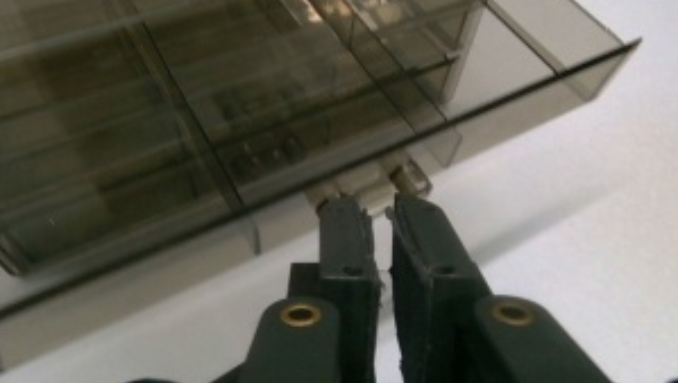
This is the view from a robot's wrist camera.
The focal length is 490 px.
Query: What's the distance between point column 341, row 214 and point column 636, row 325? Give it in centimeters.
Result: About 18.5 cm
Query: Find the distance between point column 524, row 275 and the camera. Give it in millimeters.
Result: About 229 mm
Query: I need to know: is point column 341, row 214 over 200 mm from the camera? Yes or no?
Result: No
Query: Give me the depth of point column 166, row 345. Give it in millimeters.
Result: About 196 mm
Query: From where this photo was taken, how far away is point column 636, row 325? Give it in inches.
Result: About 8.6 in
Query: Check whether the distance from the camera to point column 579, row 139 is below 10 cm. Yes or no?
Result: No
